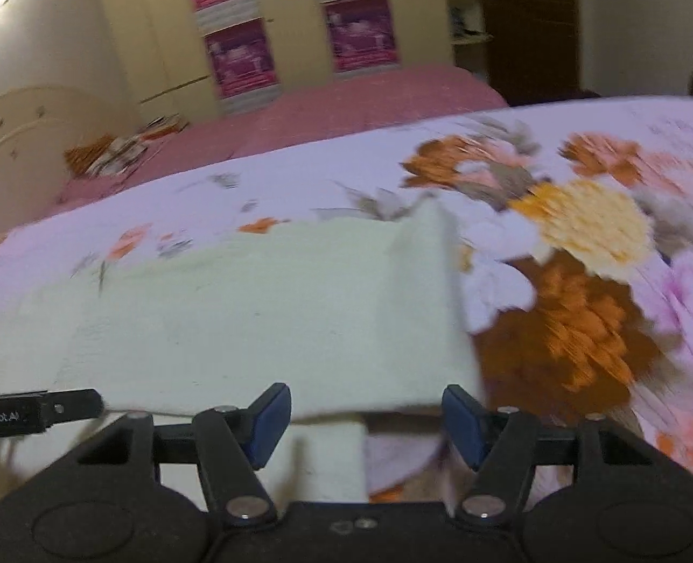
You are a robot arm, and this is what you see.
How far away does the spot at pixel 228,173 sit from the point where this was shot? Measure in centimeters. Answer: I'd say 46.0 centimeters.
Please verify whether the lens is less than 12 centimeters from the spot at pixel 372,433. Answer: no
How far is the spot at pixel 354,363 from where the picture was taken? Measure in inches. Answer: The depth is 8.0 inches.
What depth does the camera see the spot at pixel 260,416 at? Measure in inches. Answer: Maybe 4.1 inches.
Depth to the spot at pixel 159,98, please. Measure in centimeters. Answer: The camera is 225.7 centimeters from the spot at pixel 159,98.
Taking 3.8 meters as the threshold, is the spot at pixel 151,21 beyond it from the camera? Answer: no
